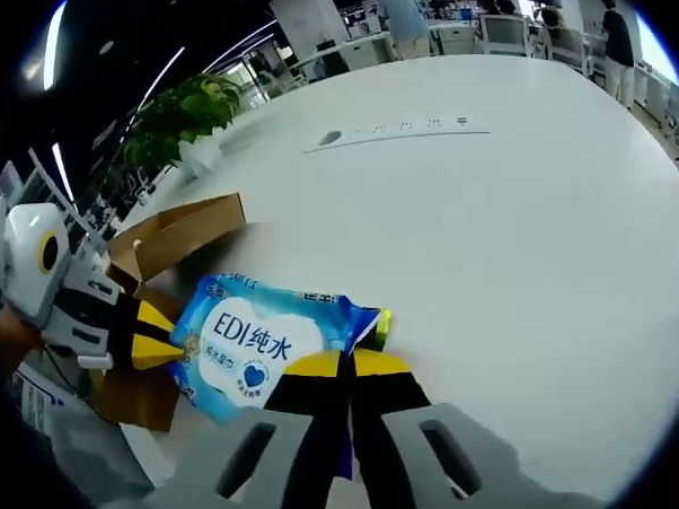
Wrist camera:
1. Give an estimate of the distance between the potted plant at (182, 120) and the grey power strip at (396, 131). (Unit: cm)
52.4cm.
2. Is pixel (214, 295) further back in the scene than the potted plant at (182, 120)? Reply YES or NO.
NO.
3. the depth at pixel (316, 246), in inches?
9.0in.
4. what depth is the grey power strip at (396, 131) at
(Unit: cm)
30.0cm.
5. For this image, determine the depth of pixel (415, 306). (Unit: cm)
15.8cm.
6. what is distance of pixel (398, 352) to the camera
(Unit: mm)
144mm.
